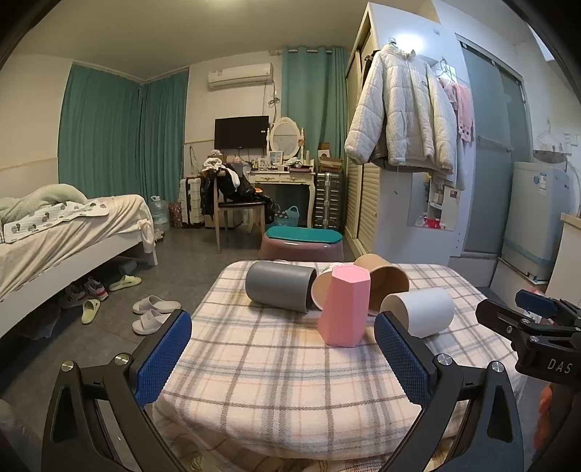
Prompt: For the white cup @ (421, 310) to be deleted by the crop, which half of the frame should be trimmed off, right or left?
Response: right

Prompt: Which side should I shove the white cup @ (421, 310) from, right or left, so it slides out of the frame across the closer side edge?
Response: left

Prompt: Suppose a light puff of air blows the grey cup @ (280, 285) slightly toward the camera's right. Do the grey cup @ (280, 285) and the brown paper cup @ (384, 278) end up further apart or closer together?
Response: closer together

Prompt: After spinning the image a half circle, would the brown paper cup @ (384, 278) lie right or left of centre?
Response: left

